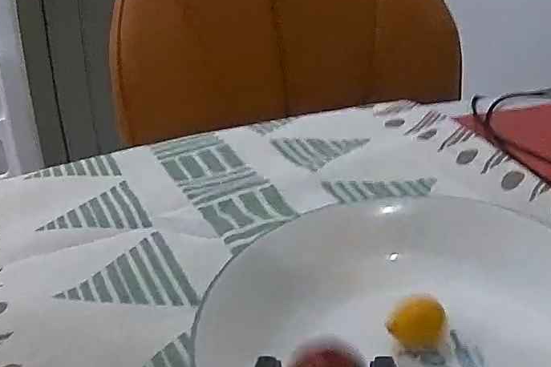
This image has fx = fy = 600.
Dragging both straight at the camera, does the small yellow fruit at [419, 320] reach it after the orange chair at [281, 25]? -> no
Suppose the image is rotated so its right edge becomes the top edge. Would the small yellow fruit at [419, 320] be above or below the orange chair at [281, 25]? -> above
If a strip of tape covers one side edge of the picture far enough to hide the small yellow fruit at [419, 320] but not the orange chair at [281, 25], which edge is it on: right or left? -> right
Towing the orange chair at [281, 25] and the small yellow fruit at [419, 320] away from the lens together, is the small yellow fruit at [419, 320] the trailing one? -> yes
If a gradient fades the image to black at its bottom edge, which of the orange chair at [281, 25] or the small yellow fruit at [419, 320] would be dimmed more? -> the small yellow fruit
